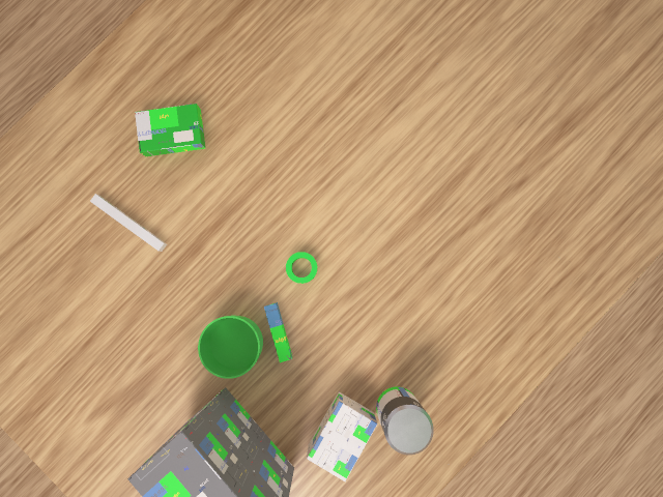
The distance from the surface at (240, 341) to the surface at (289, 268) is 13.9 cm.
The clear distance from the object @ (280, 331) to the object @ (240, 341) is 1.6 cm.
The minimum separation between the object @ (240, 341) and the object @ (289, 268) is 8.9 cm.
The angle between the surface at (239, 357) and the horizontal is 0°.
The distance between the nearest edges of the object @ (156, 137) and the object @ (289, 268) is 22.8 cm.
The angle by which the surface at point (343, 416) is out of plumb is 90°.
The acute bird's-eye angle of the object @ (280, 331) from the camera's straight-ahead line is 20°.
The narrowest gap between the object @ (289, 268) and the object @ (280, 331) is 4.3 cm.
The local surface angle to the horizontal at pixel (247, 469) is 90°.
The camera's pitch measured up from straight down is 4°.
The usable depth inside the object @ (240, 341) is 5.2 cm.
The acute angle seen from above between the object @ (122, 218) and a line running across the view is 36°.
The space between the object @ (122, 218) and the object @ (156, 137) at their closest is 9.5 cm.
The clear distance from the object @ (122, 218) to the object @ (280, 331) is 18.9 cm.
